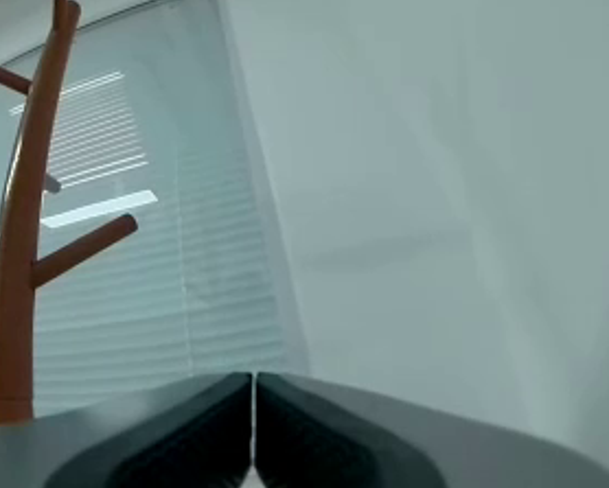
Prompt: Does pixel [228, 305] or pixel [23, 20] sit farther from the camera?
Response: pixel [23, 20]

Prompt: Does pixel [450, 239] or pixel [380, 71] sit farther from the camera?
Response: pixel [380, 71]

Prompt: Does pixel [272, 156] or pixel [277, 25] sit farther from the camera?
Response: pixel [277, 25]

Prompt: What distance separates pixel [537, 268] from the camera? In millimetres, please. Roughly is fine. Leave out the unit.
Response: 345

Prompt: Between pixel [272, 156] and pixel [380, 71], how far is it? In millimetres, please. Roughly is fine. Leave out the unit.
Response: 279

